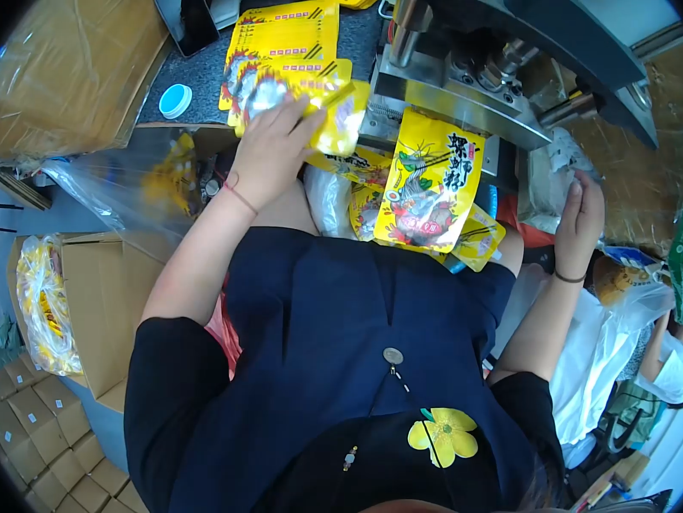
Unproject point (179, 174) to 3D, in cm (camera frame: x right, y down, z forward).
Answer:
(-50.6, -25.4, 68.3)

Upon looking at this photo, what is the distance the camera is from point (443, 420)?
21.8 centimetres

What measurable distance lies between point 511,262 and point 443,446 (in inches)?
19.14

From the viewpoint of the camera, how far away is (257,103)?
32.9 centimetres

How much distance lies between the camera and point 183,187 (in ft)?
2.349

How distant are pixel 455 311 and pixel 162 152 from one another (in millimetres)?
880

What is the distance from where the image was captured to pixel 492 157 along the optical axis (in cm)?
34.2

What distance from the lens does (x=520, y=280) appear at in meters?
0.938

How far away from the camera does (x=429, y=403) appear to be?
0.746 feet

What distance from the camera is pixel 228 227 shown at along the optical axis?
0.951 feet

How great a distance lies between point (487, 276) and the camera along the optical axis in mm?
489

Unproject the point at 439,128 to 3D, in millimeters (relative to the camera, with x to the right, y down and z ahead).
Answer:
(122, -161, 290)

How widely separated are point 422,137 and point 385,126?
71 mm

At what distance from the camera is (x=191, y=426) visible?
0.156 m

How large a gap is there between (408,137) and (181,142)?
2.420 ft

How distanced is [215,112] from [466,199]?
1.277 feet

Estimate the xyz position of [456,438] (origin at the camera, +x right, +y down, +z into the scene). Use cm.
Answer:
(11.3, 18.2, 19.9)
